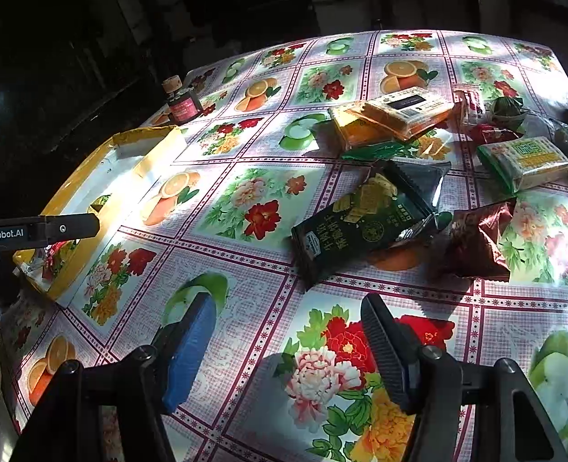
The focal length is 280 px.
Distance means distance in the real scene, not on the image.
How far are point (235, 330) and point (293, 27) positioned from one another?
99.83 inches

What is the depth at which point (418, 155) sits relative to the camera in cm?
23.5

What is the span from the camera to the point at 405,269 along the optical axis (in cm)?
16.6

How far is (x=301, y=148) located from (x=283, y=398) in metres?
0.237

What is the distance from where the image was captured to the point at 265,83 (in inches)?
17.14

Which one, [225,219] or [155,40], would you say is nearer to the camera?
[225,219]

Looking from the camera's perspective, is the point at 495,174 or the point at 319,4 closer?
the point at 495,174

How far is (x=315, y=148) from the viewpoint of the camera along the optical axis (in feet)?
0.919

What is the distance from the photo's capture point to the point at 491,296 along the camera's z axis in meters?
0.132

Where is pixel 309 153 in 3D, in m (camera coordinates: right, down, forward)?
(0.026, -0.078, 0.276)

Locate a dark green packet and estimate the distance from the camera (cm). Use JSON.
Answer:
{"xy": [363, 224], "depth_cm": 16.9}

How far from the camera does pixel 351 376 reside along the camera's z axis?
0.437ft

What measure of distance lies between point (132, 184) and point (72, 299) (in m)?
0.158

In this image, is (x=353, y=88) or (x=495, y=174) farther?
(x=353, y=88)

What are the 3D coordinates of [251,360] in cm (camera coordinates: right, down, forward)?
(-2.0, 7.8, 15.4)

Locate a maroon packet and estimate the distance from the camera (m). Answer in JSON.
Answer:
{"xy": [477, 239], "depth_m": 0.129}

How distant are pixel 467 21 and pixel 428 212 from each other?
2.097 meters

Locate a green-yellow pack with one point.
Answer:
(526, 160)

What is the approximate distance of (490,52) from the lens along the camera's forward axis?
272 mm

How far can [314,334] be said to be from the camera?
6.16 inches
